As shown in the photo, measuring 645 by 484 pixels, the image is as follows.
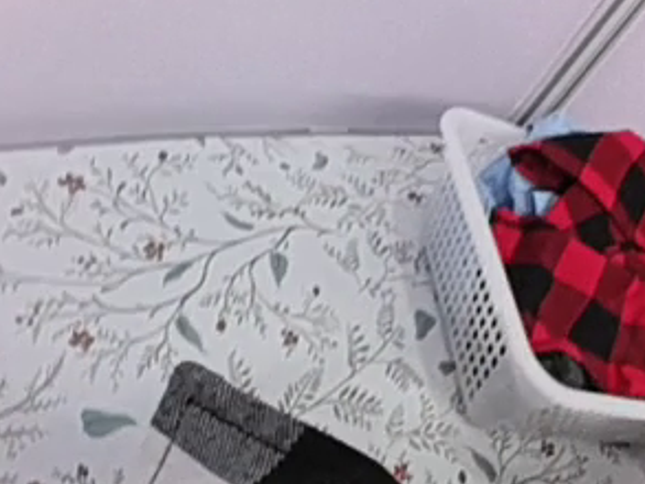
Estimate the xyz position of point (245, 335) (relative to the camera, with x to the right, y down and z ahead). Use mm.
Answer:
(-49, 59, 473)

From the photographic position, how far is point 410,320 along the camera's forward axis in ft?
1.81

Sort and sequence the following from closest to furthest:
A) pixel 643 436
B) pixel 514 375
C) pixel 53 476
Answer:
pixel 53 476
pixel 514 375
pixel 643 436

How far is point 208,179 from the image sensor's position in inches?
21.80

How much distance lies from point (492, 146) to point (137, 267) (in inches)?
11.67

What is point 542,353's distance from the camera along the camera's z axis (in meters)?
0.47

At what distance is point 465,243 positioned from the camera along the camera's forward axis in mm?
519

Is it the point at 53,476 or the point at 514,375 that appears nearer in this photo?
the point at 53,476

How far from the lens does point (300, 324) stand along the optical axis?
501mm

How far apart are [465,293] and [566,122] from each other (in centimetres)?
16.7

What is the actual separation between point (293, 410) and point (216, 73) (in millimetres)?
263

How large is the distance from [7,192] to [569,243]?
1.258 feet

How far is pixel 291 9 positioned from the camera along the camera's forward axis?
54.4 centimetres

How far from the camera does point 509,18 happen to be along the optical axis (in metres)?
0.68

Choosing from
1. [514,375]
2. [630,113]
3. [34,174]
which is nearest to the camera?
[514,375]

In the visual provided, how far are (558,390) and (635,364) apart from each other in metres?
0.13

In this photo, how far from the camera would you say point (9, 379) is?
38.0 centimetres

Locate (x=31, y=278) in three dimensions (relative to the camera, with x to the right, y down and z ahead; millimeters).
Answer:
(-175, 20, 429)

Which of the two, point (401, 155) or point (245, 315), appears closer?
point (245, 315)

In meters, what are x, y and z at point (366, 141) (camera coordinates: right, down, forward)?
(0.040, -0.092, 0.681)

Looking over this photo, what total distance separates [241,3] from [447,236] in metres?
0.23

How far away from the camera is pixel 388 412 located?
48.3 cm

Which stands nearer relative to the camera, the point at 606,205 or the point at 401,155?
the point at 606,205
